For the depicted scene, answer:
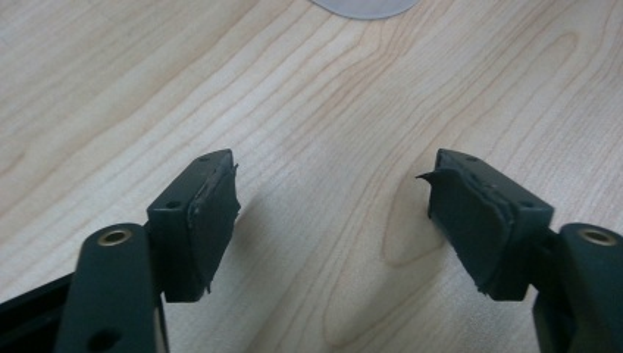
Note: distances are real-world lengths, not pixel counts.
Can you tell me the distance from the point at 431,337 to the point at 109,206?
11.5cm

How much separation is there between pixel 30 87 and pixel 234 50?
0.291 ft

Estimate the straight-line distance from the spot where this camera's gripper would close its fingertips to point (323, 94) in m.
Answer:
0.04

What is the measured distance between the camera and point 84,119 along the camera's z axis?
0.13 m

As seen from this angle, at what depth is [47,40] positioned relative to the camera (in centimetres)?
14.5

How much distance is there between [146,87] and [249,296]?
9.6cm

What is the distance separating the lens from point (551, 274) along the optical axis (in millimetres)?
62

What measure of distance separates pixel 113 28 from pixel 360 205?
13.9 centimetres

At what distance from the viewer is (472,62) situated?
5.09 inches

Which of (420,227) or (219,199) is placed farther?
(420,227)

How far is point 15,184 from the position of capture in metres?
0.12

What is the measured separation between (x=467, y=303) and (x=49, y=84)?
18.2 cm

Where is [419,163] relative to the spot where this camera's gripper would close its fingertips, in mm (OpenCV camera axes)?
(29, -12, 0)

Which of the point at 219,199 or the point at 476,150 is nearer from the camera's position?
the point at 219,199

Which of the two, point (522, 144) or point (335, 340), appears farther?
point (522, 144)

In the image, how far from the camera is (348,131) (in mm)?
120

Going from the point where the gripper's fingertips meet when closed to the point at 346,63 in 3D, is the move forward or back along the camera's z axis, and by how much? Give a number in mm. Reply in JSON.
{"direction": "forward", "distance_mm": 18}

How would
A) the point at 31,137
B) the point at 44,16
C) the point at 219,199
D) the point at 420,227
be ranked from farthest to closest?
the point at 44,16
the point at 31,137
the point at 420,227
the point at 219,199

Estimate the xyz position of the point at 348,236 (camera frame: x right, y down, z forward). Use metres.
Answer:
(0.012, 0.019, 0.105)

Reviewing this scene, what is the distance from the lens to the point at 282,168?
4.55 inches

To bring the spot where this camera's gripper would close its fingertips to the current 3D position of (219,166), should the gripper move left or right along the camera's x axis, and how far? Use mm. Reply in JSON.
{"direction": "left", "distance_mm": 34}

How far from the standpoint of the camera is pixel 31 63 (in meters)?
0.14

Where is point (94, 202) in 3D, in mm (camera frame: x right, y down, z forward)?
(-79, 9, 115)

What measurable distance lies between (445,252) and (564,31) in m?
0.11

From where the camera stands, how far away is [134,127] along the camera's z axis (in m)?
0.13

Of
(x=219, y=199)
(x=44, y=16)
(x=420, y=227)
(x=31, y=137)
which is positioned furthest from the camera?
(x=44, y=16)

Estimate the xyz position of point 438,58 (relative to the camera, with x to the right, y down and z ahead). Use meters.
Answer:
(0.052, -0.049, 0.131)
